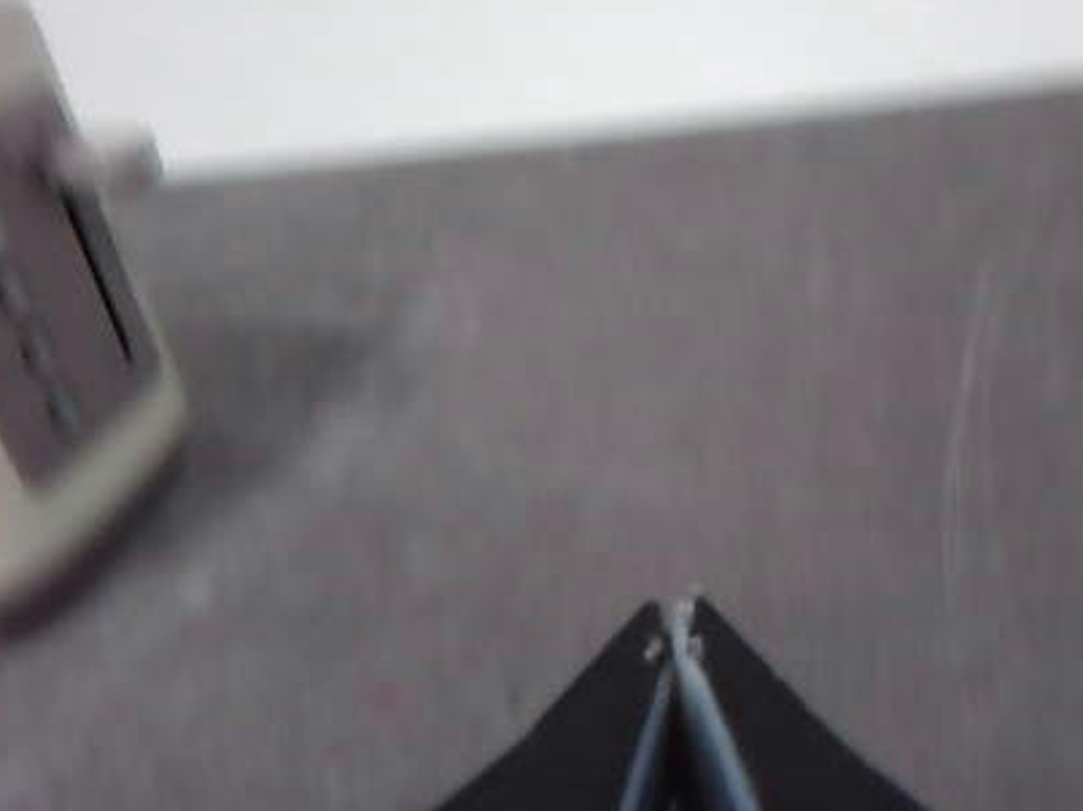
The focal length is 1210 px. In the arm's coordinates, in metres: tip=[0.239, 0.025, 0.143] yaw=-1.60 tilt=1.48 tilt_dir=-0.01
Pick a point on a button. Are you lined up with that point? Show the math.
Button: pixel (125, 160)
Where the gripper would land if lowered vertically: below the picture
Gap right in the picture ~ -0.171 m
Gap up in the picture ~ 0.266 m
Picture right, in the arm's axes = (cos(yaw), sin(yaw)) = (cos(-1.60), sin(-1.60)) = (-0.029, -1.000)
Picture up, in the arm's axes = (-sin(yaw), cos(yaw)) = (1.000, -0.029)
Move = gap right * picture right + gap up * picture up = -0.171 * (-0.029, -1.000) + 0.266 * (1.000, -0.029) = (0.271, 0.163) m
New position = tip + move = (0.239, 0.025) + (0.271, 0.163) = (0.510, 0.188) m
Distance to move = sqrt(0.271**2 + 0.163**2) = 0.316 m
Lined up (within 0.02 m)? 0.316 >= 0.02, so no
